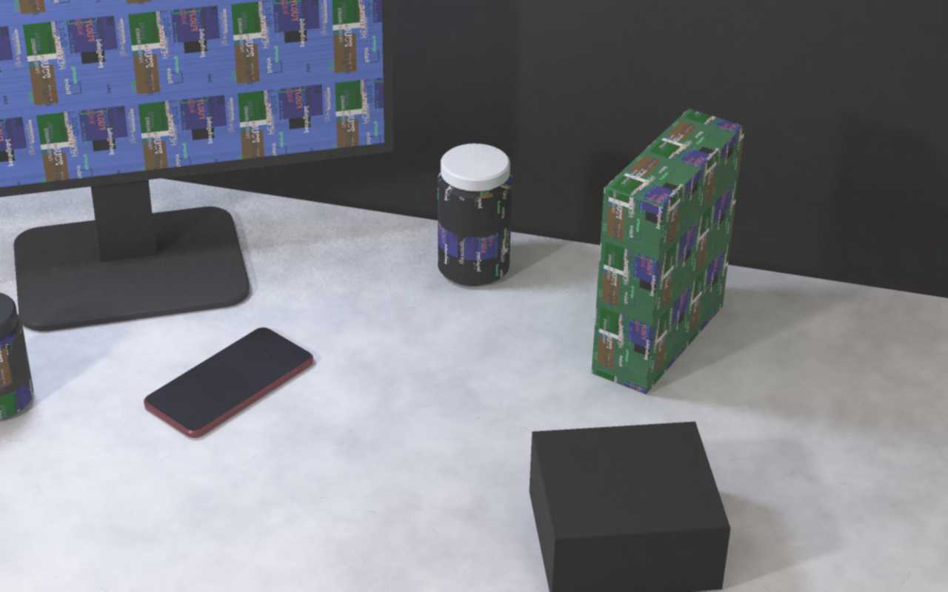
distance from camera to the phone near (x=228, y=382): 1.60 meters
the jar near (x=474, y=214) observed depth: 1.68 meters
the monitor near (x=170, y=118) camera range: 1.66 meters
